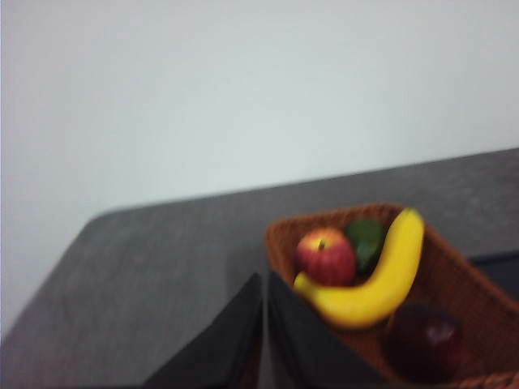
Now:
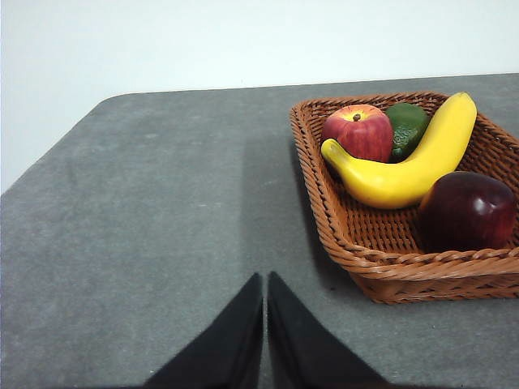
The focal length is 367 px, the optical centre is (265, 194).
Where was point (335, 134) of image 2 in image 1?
[305, 264]
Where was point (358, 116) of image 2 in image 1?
[322, 244]
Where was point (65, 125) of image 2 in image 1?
[52, 242]
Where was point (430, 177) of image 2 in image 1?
[391, 298]
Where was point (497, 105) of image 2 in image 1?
[445, 197]
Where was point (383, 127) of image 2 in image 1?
[345, 253]
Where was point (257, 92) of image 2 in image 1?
[234, 197]
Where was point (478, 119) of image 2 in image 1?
[427, 231]
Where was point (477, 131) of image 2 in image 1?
[427, 243]
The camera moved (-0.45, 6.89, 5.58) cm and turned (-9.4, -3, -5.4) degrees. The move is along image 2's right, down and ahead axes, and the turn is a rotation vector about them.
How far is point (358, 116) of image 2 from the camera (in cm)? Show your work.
In image 1: (322, 244)
Lens distortion: small
Without the rotation = (322, 244) rotated by (9.4, 3, 5.4) degrees = (339, 190)
Parallax in y = 190 - 116 = 74 px
Pixels from centre = 190 - 194 = -4 px
Depth = (focal length * move down - pixels from centre * move ahead) / parallax = (367 * 6.89 - (-4) * 5.58) / 74 = (2528.63 - (-22.32)) / 74 = 2550.95 / 74 = 34.5 cm
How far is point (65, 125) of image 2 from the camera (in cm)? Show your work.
In image 1: (52, 242)
Lens distortion: small
Without the rotation = (52, 242) rotated by (9.4, 3, 5.4) degrees = (77, 162)
Parallax in y = 162 - 125 = 37 px
Pixels from centre = 162 - 194 = -32 px
Depth = (focal length * move down - pixels from centre * move ahead) / parallax = (367 * 6.89 - (-32) * 5.58) / 37 = (2528.63 - (-178.56)) / 37 = 2707.19 / 37 = 73.2 cm
